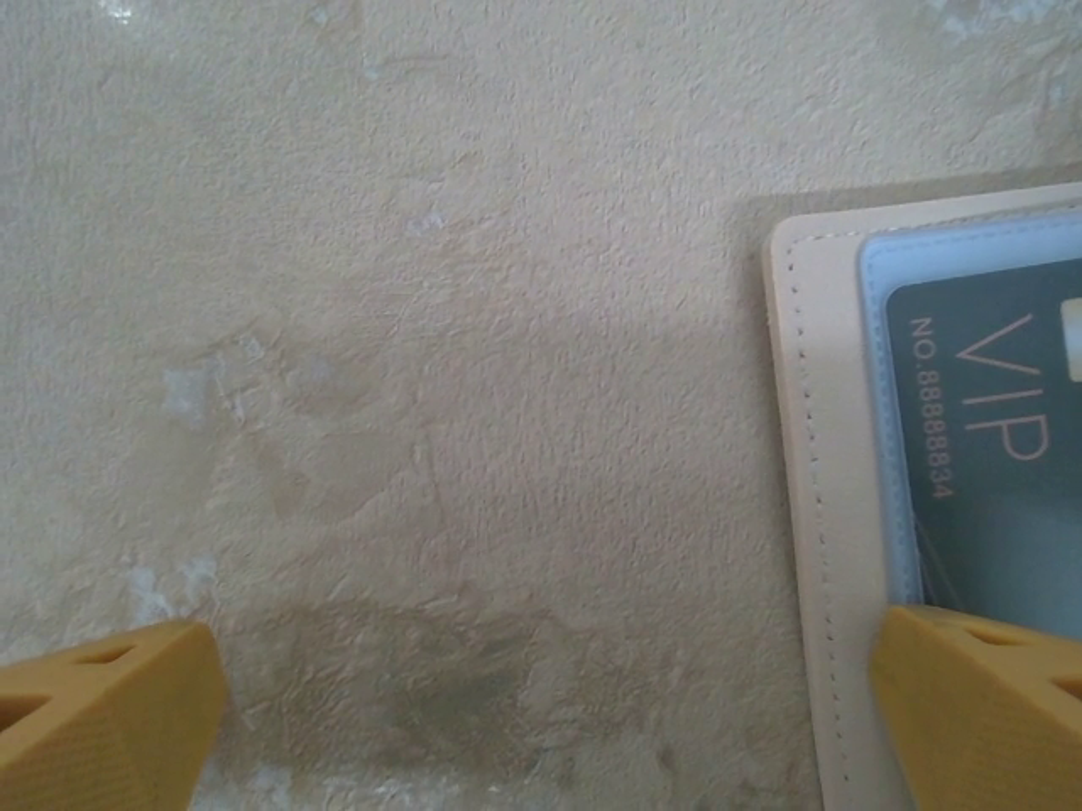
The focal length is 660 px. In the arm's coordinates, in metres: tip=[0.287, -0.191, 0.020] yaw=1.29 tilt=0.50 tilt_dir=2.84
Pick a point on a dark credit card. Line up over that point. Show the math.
Dark credit card: pixel (986, 347)
Where the gripper would land: (539, 631)
Error right in the image ≈ 0.063 m
Error up in the image ≈ 0.042 m
Image right, in the arm's axes = (cos(yaw), sin(yaw)) = (cos(1.29), sin(1.29)) = (0.277, 0.961)
Image up, in the arm's axes = (-sin(yaw), cos(yaw)) = (-0.961, 0.277)
Move = error right · image right + error up · image up = 0.063 · (0.277, 0.961) + 0.042 · (-0.961, 0.277) = (-0.023, 0.072) m
New position = tip + move = (0.287, -0.191) + (-0.023, 0.072) = (0.264, -0.119) m
Length of the move = √((-0.023)² + 0.072²) = 0.076 m
Lined up before the move (within 0.02 m)? 0.076 ≥ 0.02, so no
